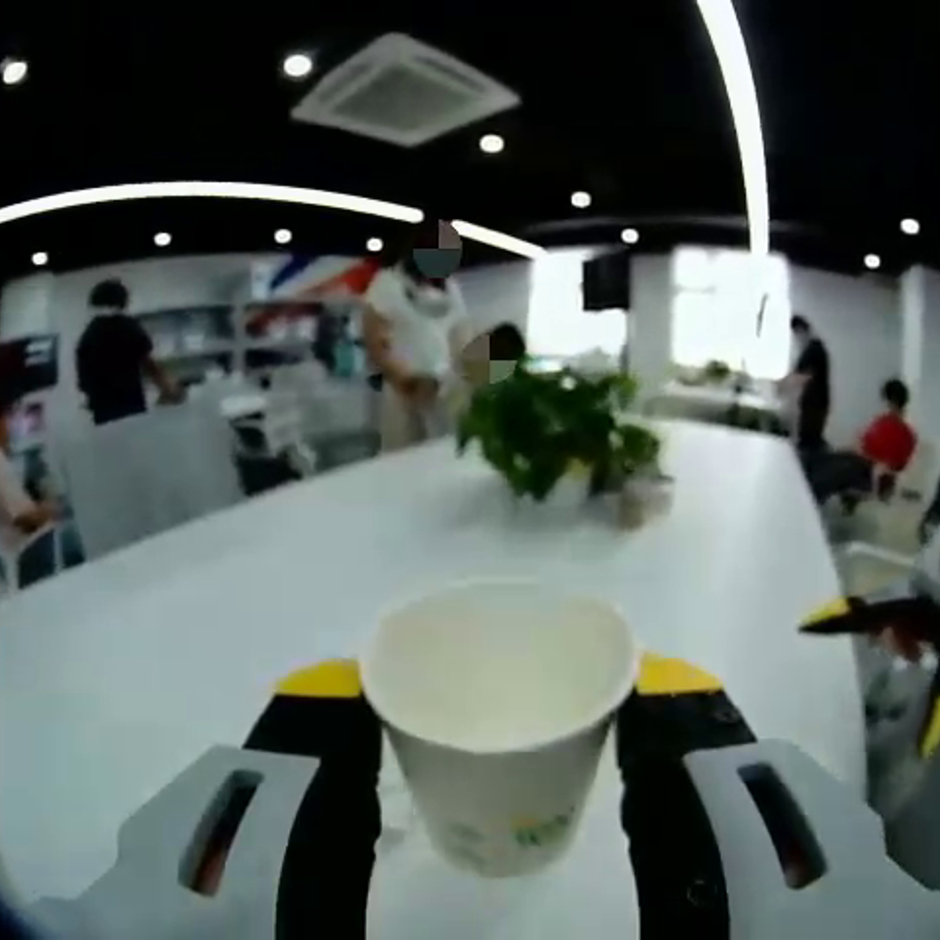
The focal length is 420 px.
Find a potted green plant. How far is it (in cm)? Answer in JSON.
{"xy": [563, 431], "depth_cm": 67.2}
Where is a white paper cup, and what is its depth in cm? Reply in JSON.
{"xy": [502, 754], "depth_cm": 6.8}
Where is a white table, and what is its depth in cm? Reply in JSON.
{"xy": [212, 627], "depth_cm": 45.5}
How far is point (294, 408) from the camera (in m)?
2.47
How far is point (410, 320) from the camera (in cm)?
142.1
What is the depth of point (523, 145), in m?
2.79
